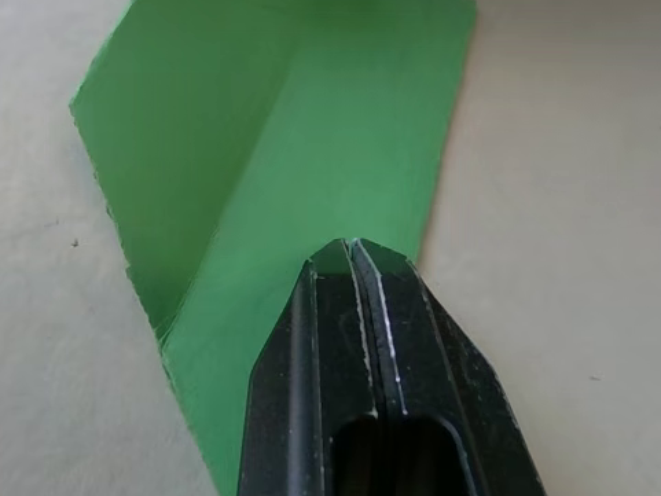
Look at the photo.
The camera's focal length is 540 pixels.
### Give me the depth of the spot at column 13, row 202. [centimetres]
Roughly 10.0 cm.

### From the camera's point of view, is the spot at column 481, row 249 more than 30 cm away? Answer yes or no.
No.

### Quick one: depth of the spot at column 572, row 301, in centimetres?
Roughly 10.1 cm.

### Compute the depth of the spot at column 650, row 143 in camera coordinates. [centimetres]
Roughly 11.7 cm.

